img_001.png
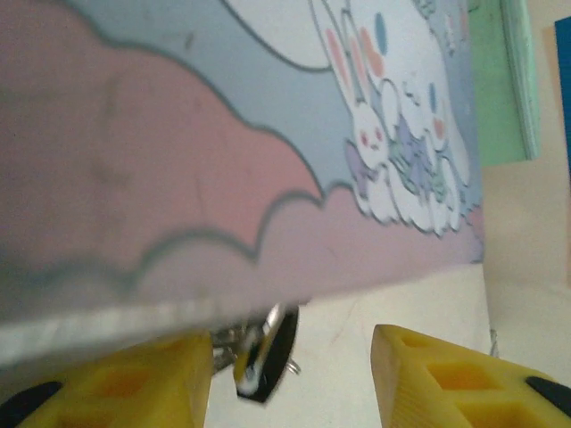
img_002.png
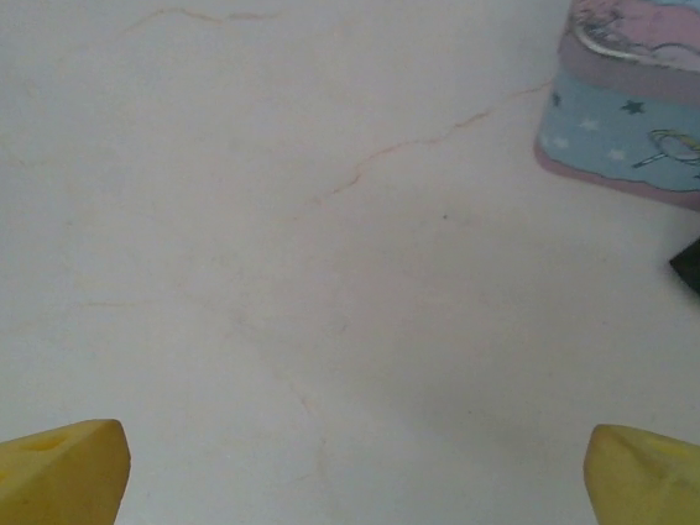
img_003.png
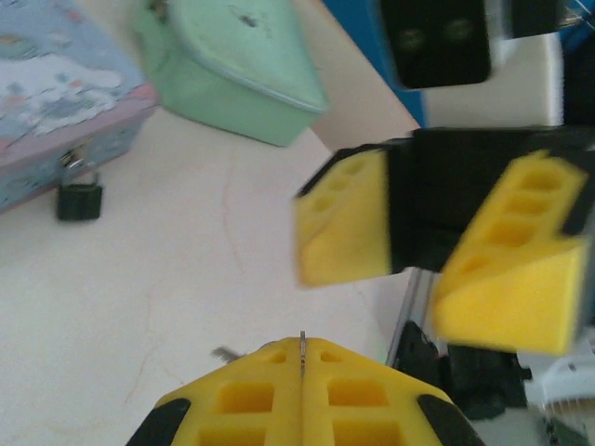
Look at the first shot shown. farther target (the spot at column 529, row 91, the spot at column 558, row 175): The spot at column 558, row 175.
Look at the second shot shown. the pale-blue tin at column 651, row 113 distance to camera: 14.9 centimetres.
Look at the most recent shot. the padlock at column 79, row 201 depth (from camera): 28.6 centimetres.
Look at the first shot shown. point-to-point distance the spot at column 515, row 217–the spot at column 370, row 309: 49.4 centimetres.
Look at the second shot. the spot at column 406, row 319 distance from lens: 19.6 centimetres.
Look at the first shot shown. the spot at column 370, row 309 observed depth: 22.2 centimetres.
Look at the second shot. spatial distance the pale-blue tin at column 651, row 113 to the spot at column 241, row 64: 18.8 centimetres.
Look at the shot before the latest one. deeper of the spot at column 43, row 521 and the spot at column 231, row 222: The spot at column 231, row 222.
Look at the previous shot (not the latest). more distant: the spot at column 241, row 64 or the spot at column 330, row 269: The spot at column 241, row 64.
